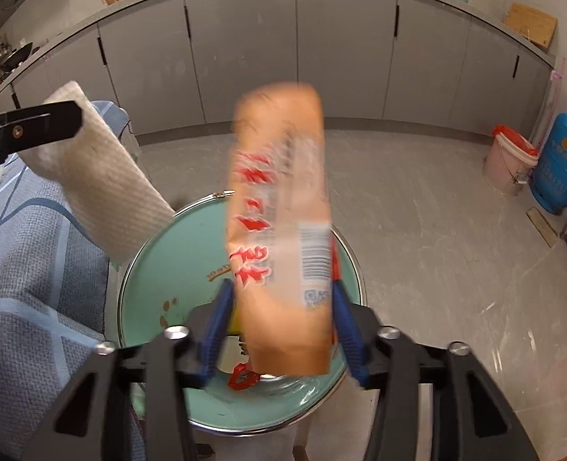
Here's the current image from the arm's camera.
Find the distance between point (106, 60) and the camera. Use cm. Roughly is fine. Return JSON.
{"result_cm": 71}

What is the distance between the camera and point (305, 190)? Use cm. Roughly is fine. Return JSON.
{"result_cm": 13}

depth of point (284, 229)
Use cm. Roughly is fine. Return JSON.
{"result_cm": 12}

